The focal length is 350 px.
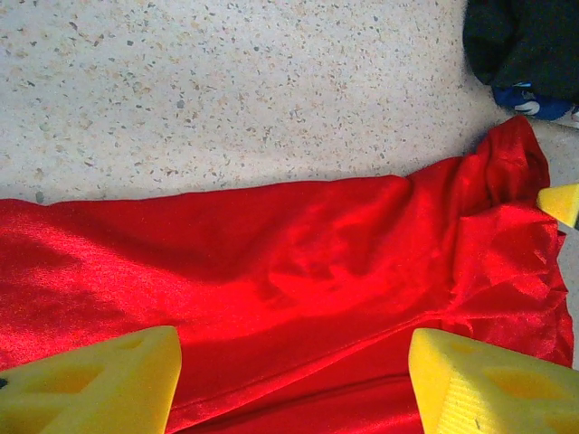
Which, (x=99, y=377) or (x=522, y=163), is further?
(x=522, y=163)

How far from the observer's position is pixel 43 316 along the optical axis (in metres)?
0.155

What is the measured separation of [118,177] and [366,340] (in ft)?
0.630

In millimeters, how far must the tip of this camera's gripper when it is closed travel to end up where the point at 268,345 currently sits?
131

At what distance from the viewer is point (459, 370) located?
2.67 inches

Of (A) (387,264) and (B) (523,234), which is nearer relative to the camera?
(A) (387,264)

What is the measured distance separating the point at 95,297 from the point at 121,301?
12mm

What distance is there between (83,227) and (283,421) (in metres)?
0.164

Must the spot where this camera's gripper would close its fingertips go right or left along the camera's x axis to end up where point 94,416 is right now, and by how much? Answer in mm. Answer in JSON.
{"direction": "left", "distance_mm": 33}

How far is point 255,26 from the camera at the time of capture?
22.0 cm

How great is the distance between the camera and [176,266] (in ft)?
0.582

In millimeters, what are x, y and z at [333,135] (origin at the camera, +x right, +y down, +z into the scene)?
(31, -58, 250)

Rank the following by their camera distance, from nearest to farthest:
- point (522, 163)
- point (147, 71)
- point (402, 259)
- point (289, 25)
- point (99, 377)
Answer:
point (99, 377)
point (147, 71)
point (289, 25)
point (402, 259)
point (522, 163)

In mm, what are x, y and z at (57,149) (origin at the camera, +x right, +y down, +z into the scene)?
(-113, -33, 169)

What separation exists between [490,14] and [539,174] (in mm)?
146

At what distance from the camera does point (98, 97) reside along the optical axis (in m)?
0.178

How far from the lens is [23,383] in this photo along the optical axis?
63 mm

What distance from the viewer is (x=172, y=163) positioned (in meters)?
0.196

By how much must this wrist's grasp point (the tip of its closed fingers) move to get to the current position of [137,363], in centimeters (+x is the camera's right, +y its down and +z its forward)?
(-3.2, -0.5, -2.3)

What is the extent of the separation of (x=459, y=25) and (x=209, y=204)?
0.947 ft

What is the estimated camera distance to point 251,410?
212 millimetres

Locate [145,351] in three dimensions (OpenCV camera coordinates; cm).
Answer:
(-3.1, 2.9, 7.5)

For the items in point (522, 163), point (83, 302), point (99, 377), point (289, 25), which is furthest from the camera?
point (522, 163)

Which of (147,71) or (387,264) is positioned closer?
(147,71)

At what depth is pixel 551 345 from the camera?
1.197 ft

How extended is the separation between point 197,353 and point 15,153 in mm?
134

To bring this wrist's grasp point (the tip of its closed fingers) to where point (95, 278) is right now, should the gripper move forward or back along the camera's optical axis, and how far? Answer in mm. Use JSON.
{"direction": "forward", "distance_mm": 71}
